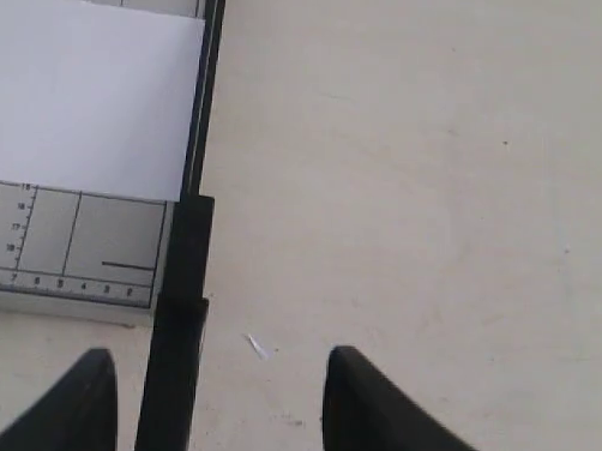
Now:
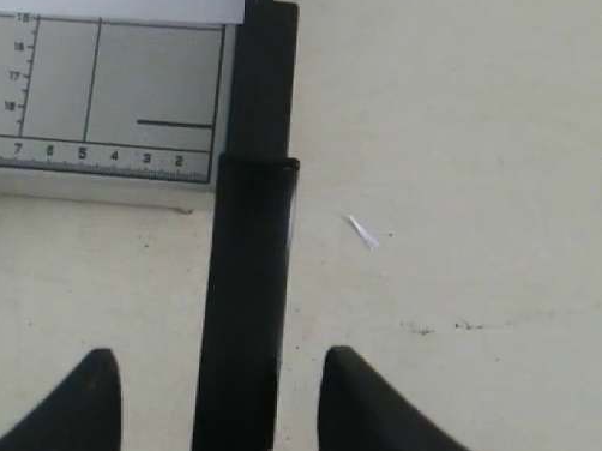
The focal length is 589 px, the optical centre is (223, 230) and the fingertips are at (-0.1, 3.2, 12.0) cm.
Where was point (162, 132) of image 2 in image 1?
[119, 271]
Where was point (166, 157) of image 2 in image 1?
[120, 289]
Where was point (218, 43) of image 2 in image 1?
[161, 213]
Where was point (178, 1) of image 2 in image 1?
[136, 184]
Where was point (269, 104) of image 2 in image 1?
[192, 260]
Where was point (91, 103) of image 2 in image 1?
[70, 249]
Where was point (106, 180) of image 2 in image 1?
[74, 302]
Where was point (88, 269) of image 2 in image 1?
[51, 368]
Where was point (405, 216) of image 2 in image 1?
[287, 336]
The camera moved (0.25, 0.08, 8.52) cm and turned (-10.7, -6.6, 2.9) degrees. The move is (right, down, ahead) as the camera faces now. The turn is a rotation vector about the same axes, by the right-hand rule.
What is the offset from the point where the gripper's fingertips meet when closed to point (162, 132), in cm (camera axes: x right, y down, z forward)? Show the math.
In image 1: (119, 271)
Lens distortion: small
With the camera's turn undone = (119, 271) rotated by (10.7, 6.6, -2.9) degrees = (187, 164)
Shift in y = 164 - 132 = 32 px
Pixels from centre = 164 - 230 = -66 px
Depth = (focal length × move down - pixels from centre × move ahead) / shift = (589 × 0.08 - (-66) × 8.52) / 32 = (47.12 - (-562.32)) / 32 = 609.44 / 32 = 19.0 cm
Right of the camera = (x - centre x) × depth / focal length = (162 - 223) × 19.0 / 589 = -2.0 cm
Down from the camera = (y - centre y) × depth / focal length = (132 - 230) × 19.0 / 589 = -3.2 cm
From the fingertips = (right, down, depth) - fingertips = (-2.0, -3.2, 19.0) - (-0.1, 3.2, 12.0) = (-1.9, -6.4, 7.0) cm
Between the fingers? no
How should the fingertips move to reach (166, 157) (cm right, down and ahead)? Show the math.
In image 1: (120, 289)
Lens distortion: small
With the camera's turn undone = (120, 289) rotated by (10.7, 6.6, -2.9) degrees = (189, 182)
Shift in y = 182 - 157 = 25 px
Pixels from centre = 182 - 230 = -48 px
Depth = (focal length × move down - pixels from centre × move ahead) / shift = (589 × 0.08 - (-48) × 8.52) / 25 = (47.12 - (-408.96)) / 25 = 456.08 / 25 = 18.2 cm
Right of the camera = (x - centre x) × depth / focal length = (166 - 223) × 18.2 / 589 = -1.8 cm
Down from the camera = (y - centre y) × depth / focal length = (157 - 230) × 18.2 / 589 = -2.3 cm
From the fingertips = (right, down, depth) - fingertips = (-1.8, -2.3, 18.2) - (-0.1, 3.2, 12.0) = (-1.7, -5.5, 6.2) cm
Between the fingers? no
